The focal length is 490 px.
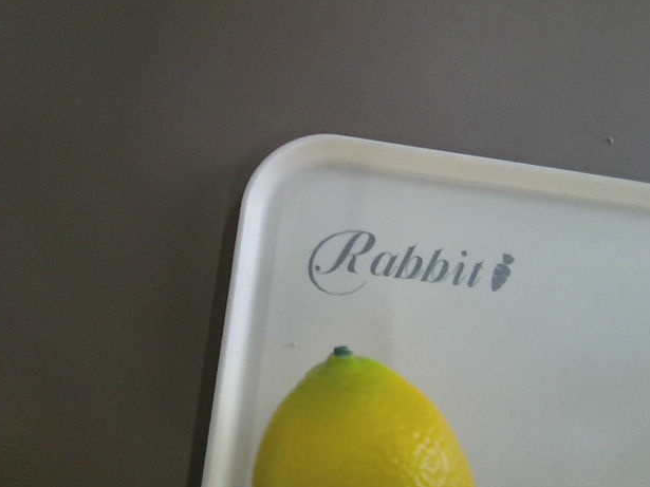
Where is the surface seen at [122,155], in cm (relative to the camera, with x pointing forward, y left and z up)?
(20.1, 8.3, 3.6)

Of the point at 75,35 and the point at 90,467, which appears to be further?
the point at 75,35

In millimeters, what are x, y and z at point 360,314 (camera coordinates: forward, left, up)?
(202, -15, -29)

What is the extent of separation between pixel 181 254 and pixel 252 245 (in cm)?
2.9

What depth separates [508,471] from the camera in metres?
0.199

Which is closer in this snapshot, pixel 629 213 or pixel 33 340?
pixel 33 340

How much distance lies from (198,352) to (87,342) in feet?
0.137

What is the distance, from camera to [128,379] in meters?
0.188

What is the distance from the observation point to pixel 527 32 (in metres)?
0.235

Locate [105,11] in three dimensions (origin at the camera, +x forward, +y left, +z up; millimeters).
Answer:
(209, 93, 99)

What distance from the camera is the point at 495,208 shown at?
0.710 ft

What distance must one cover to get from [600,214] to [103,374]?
222mm

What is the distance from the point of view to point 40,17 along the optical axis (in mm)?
205

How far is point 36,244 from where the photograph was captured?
0.191 meters

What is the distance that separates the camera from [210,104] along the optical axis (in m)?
0.209

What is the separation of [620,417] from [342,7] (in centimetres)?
21.8

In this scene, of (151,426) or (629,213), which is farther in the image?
(629,213)

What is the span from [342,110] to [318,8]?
0.049 m

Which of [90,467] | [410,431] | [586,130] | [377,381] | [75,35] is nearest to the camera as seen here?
[410,431]

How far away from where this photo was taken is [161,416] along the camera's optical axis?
0.616 ft

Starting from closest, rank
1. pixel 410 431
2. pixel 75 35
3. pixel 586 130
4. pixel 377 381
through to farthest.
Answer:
pixel 410 431, pixel 377 381, pixel 75 35, pixel 586 130

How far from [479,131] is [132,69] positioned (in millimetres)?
154

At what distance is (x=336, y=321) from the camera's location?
0.656 ft
